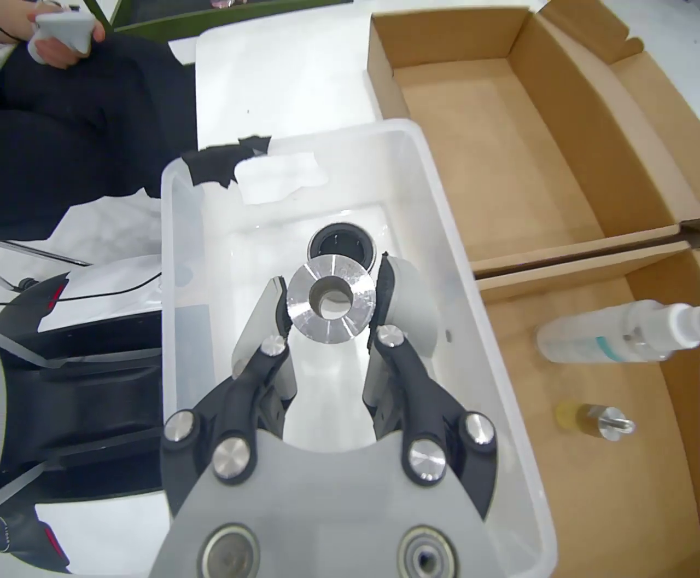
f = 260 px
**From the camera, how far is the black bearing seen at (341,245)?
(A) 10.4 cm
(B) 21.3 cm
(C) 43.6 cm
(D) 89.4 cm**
(B) 21.3 cm

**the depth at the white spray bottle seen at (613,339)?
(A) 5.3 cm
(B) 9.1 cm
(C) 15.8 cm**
(C) 15.8 cm

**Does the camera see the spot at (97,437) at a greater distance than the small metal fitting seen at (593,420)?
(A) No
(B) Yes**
(B) Yes

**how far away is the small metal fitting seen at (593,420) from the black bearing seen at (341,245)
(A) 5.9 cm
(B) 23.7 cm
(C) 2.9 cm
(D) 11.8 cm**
(B) 23.7 cm

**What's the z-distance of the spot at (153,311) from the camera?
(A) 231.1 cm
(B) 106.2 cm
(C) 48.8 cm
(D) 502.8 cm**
(C) 48.8 cm

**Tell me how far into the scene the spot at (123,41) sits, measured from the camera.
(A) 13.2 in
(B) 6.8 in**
(A) 13.2 in

